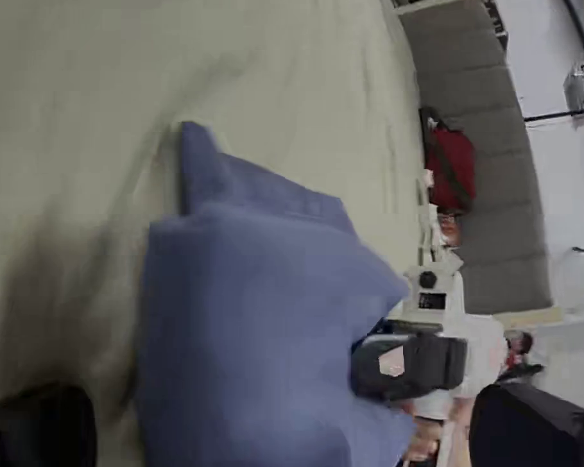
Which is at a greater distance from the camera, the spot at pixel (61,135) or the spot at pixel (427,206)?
the spot at pixel (427,206)
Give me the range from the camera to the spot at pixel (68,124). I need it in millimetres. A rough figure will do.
76 millimeters
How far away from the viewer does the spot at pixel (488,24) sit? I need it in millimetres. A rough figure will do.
1037 millimeters
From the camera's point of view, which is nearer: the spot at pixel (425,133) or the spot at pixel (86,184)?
the spot at pixel (86,184)
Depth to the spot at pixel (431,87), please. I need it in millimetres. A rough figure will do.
1106 millimeters
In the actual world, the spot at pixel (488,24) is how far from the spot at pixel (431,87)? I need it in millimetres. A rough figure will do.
347 millimeters
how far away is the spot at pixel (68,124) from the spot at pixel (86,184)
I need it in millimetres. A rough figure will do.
16 millimeters
